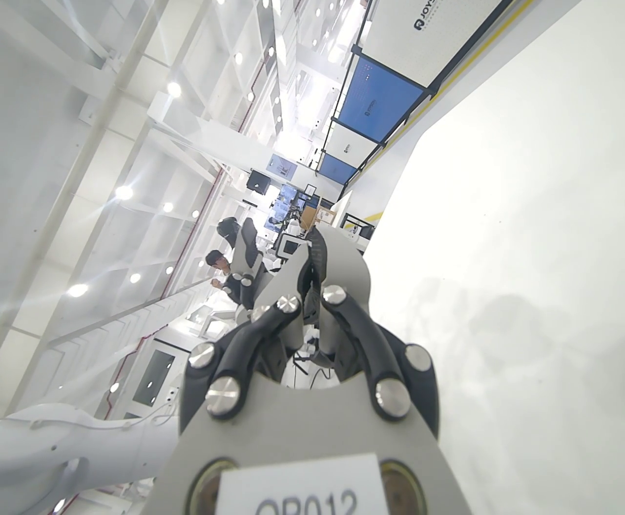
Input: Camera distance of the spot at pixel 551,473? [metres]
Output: 0.131 metres
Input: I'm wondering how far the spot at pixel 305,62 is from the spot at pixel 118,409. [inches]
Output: 392.3 inches
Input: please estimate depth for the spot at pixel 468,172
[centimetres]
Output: 34.0 centimetres
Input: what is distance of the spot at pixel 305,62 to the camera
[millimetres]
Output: 5987 millimetres
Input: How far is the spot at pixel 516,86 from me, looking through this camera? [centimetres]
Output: 32.2 centimetres
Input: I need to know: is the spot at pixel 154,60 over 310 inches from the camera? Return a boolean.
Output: False
